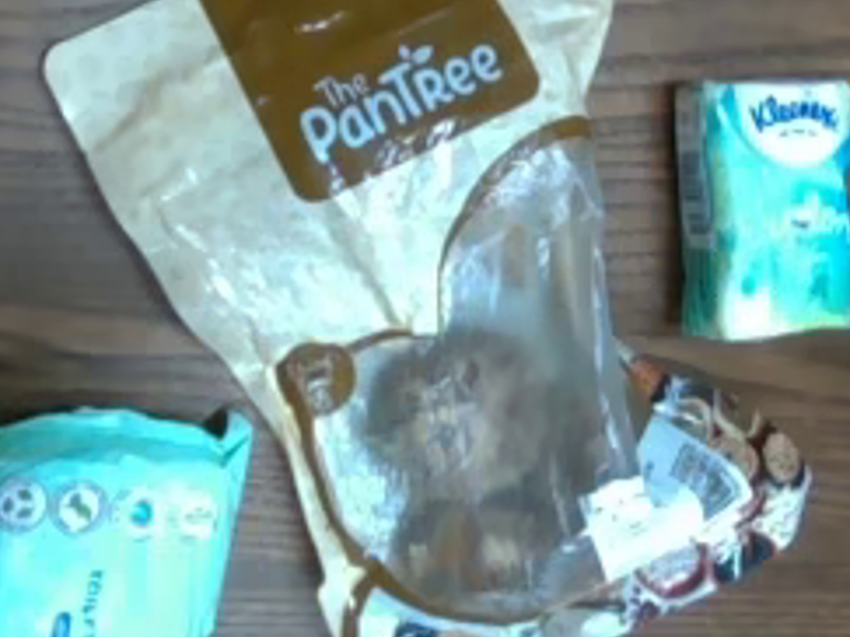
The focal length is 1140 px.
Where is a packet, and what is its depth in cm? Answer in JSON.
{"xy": [764, 134], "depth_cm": 32.3}
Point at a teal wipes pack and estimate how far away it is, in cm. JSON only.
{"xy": [96, 491], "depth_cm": 29.3}
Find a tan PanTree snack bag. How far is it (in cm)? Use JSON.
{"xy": [327, 113], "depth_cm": 28.5}
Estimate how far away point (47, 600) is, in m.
0.290
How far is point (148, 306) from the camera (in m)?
0.311
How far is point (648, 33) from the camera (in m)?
0.341
